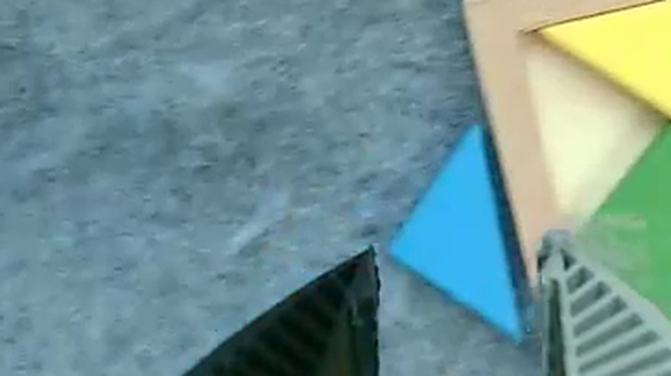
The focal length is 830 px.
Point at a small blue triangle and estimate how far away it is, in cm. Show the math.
Position in the image: (450, 242)
Opposite edges: (392, 253), (500, 232)
Apparent size = √((500 − 392)² + (253 − 232)²) = 110 px
Actual size ≈ 2.4 cm
Distance = focal length × actual size / apparent size = 830 × 2.4 / 110 = 18.1 cm
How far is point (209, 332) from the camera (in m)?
0.190
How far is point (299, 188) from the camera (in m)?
0.186
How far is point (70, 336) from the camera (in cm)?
19.2
